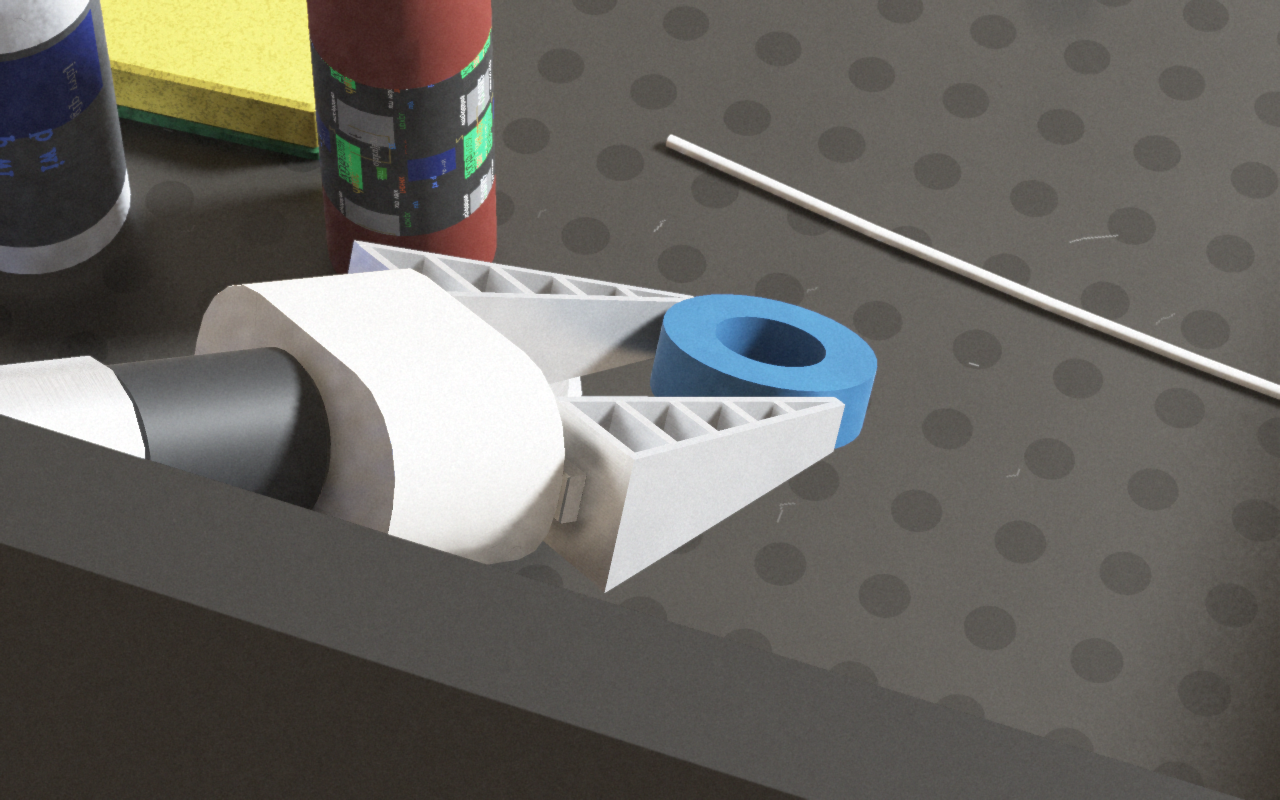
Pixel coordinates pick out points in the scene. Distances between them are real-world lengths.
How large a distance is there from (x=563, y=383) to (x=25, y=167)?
19.7 cm

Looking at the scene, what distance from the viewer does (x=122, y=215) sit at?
4.039ft

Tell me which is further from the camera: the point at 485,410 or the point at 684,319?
the point at 684,319

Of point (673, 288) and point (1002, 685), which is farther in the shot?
point (673, 288)

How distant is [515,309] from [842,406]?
0.093m

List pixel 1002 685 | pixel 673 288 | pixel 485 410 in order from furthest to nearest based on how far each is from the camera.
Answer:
1. pixel 673 288
2. pixel 1002 685
3. pixel 485 410

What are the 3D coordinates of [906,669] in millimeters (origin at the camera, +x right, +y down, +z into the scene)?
(87, 88, 1130)

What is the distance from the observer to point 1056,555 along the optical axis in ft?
3.798

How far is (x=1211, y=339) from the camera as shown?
121.2cm

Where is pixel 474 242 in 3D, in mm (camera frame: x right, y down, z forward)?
(-57, -54, 1202)

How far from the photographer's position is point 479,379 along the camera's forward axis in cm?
87.0

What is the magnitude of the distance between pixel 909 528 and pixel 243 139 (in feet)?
0.935

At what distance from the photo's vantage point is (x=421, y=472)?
85.1 cm

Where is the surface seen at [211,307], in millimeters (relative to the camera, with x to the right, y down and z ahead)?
(-112, -24, 907)

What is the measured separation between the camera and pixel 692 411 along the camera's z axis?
3.013 ft

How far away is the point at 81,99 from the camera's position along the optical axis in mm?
1165

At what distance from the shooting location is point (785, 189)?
4.079ft

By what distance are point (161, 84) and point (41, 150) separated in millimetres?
82

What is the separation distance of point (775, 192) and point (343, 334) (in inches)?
15.52

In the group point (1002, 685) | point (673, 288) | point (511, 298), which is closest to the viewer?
point (511, 298)

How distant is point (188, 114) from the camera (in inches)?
49.22

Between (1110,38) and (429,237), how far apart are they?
0.925ft

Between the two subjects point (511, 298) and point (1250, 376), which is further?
point (1250, 376)
